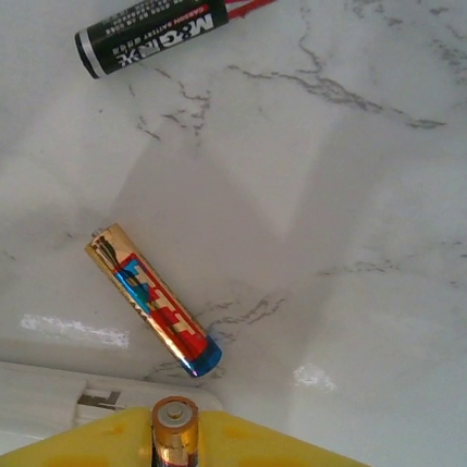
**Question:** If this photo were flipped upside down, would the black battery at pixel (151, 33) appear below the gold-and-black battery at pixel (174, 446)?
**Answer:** yes

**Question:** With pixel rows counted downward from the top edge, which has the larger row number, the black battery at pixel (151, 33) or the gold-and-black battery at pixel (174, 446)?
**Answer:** the gold-and-black battery

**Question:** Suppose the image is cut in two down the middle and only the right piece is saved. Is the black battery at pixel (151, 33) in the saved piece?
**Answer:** no

